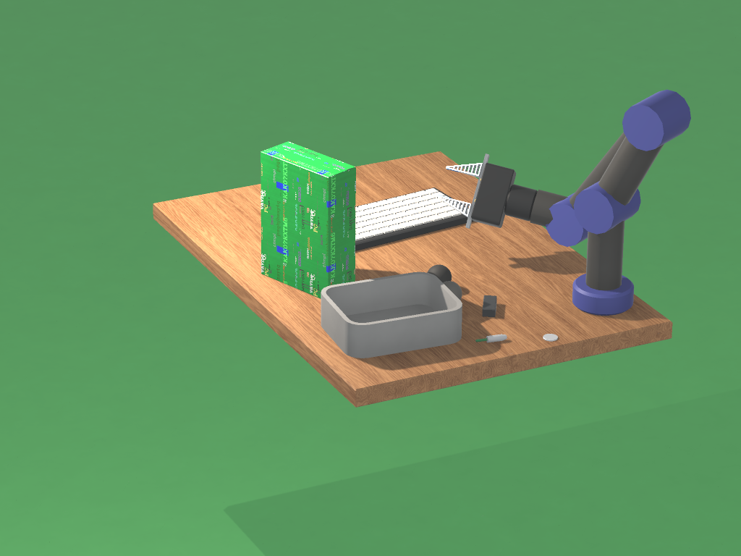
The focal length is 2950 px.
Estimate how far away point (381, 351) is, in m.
4.398
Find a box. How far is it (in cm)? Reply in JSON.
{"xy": [307, 218], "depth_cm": 454.5}
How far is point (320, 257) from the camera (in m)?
4.549
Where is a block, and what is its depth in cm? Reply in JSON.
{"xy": [489, 306], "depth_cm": 452.8}
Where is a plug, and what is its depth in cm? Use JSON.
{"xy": [493, 338], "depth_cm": 444.1}
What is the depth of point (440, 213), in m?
4.843
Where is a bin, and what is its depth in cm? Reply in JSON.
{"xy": [391, 314], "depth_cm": 452.4}
